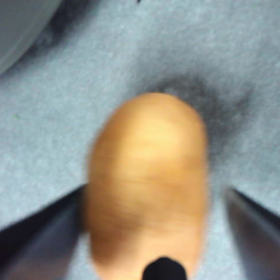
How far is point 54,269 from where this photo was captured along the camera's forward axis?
0.096 metres

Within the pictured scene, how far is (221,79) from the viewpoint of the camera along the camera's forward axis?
138mm

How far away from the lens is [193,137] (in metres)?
0.103

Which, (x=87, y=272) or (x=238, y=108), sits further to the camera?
(x=87, y=272)

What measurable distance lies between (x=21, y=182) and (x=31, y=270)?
10.2 centimetres

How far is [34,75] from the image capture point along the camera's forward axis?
15.8cm

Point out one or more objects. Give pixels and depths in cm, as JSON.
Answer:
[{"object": "potato", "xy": [147, 181], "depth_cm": 9.5}]

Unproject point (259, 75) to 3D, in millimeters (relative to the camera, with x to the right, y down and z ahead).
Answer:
(63, -34, 134)

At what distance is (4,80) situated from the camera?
162 mm

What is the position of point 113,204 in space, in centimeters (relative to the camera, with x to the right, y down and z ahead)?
(-1.0, 2.4, 9.7)

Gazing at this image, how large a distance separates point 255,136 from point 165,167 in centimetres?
7.1

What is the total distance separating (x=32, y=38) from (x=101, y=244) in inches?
3.72

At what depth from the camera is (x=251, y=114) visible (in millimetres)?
138

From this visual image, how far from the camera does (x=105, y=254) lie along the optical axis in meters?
0.101

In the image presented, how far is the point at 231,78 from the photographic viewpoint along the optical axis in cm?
13.7

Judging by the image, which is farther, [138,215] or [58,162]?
[58,162]

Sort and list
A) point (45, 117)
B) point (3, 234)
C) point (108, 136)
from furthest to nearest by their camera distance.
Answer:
point (45, 117), point (108, 136), point (3, 234)

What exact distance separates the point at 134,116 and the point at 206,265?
113mm
